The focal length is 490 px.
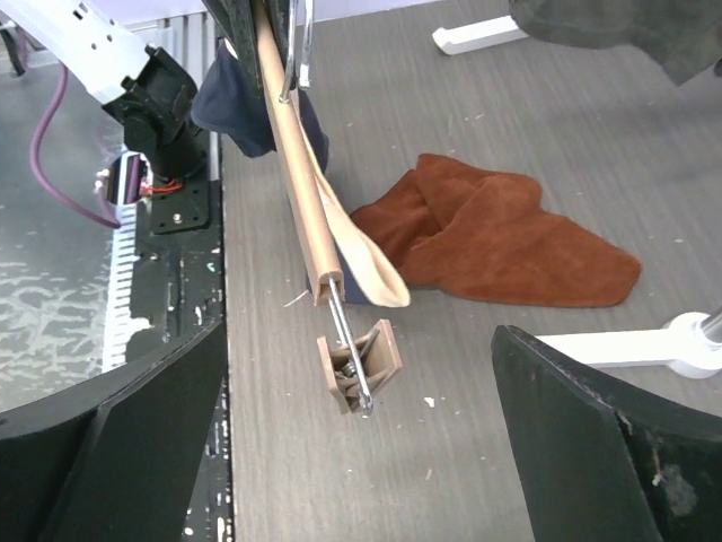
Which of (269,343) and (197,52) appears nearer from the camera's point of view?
(269,343)

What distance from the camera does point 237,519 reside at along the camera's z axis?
42.6 cm

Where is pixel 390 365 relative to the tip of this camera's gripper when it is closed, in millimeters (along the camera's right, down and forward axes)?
(12, 14, 25)

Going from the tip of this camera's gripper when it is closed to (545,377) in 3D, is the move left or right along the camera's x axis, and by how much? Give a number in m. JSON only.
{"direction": "right", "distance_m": 0.042}

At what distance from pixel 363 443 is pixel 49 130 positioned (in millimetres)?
602

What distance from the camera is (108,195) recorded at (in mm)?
607

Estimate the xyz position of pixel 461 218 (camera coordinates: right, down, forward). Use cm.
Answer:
(10.0, -5.2, 48.3)

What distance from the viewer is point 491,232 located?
47.9 cm

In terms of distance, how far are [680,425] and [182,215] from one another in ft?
1.884

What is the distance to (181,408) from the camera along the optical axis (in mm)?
116

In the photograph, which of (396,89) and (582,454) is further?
(396,89)

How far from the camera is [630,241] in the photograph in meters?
0.522

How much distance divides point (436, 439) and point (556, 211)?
28.7 cm

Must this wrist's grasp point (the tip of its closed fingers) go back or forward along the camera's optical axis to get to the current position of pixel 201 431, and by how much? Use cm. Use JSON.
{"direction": "back", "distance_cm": 1.9}

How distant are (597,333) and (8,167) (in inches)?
29.36

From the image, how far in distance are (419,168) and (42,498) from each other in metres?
0.516

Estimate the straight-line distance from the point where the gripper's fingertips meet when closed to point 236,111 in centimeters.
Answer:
27.8

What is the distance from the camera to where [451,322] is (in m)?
0.496

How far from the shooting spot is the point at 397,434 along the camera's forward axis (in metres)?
0.450

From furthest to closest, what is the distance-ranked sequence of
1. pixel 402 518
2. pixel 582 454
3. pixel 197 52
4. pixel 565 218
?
1. pixel 197 52
2. pixel 565 218
3. pixel 402 518
4. pixel 582 454

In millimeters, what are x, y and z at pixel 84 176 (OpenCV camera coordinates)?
(-355, -121, 627)

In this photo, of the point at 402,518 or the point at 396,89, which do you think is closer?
the point at 402,518

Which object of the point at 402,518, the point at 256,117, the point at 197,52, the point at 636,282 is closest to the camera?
the point at 256,117

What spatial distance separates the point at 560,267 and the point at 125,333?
462 millimetres

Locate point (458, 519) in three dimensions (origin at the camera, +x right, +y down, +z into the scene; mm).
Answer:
(84, 213, 412)

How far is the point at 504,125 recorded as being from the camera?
0.612 meters

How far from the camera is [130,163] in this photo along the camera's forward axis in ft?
2.059
